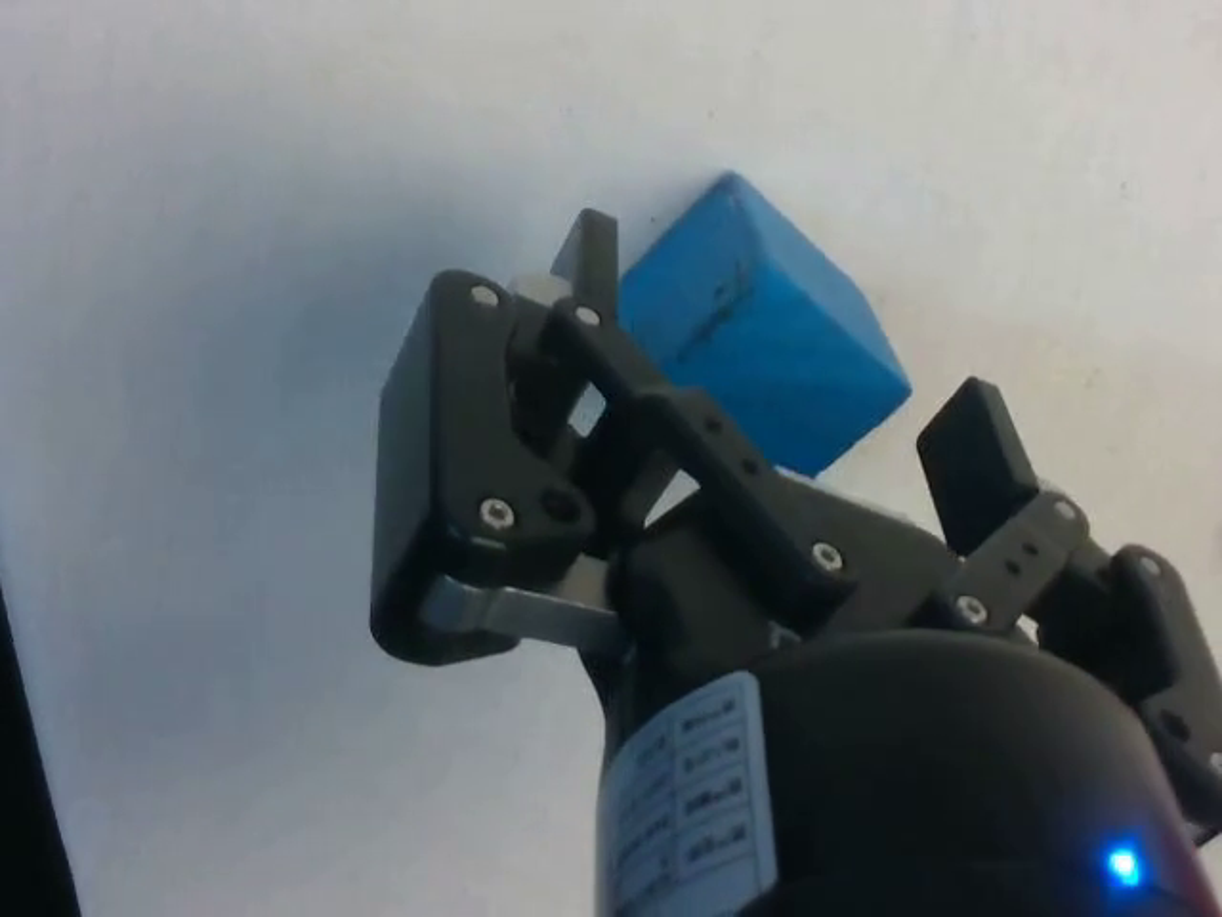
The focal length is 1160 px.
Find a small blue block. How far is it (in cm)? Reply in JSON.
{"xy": [745, 314], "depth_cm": 24.2}
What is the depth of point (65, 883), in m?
0.416
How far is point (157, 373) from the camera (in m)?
0.302
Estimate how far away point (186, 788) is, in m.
0.395
